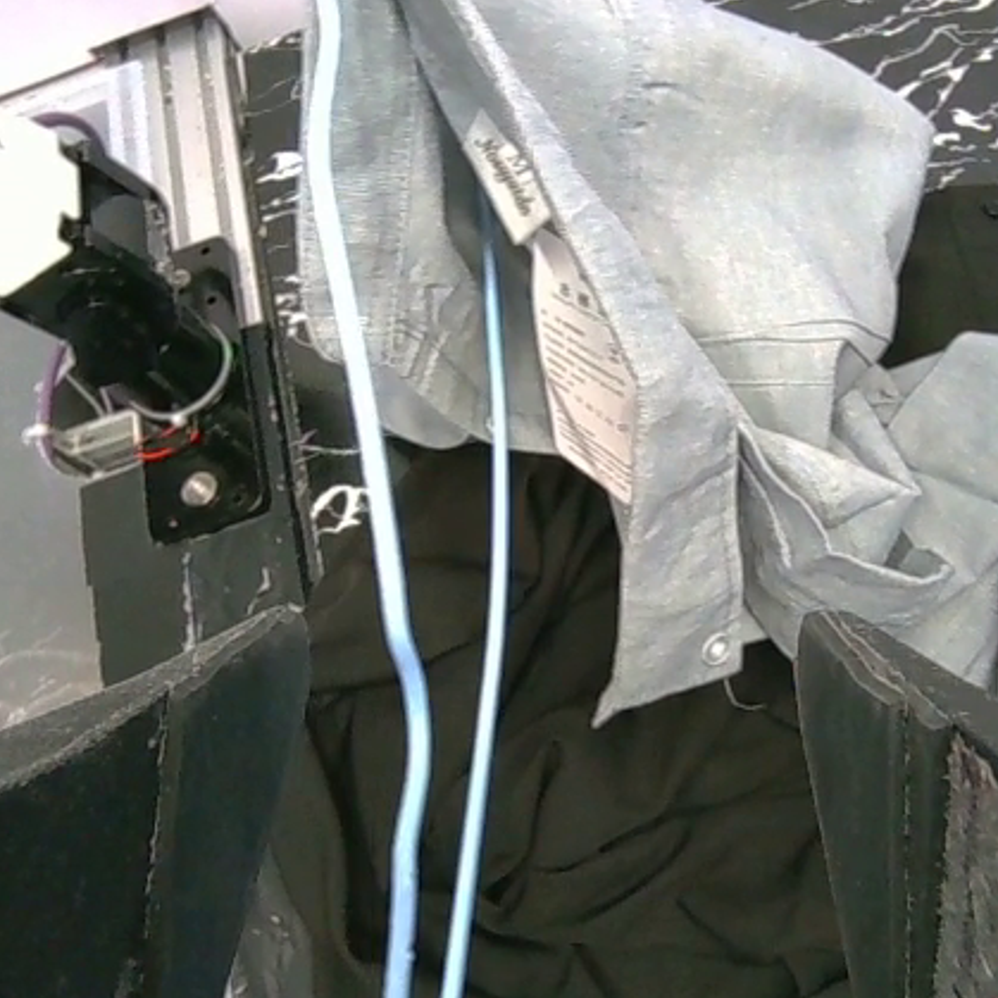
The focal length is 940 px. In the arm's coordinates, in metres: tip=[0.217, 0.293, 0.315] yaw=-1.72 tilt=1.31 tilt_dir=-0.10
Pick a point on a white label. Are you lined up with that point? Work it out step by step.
White label: pixel (508, 177)
Spot straight below the gripper: (689, 818)
Offset right in the image ≈ -0.025 m
Offset up in the image ≈ 0.145 m
Image right, in the arm's axes = (cos(yaw), sin(yaw)) = (cos(-1.72), sin(-1.72)) = (-0.149, -0.989)
Image up, in the arm's axes = (-sin(yaw), cos(yaw)) = (0.989, -0.149)
Move = offset right × image right + offset up × image up = -0.025 × (-0.149, -0.989) + 0.145 × (0.989, -0.149) = (0.147, 0.003) m
Target = tip + move = (0.217, 0.293) + (0.147, 0.003) = (0.364, 0.296) m
Length of the move = √(0.147² + 0.003²) = 0.147 m
Lined up (within 0.02 m)? 0.147 ≥ 0.02, so no
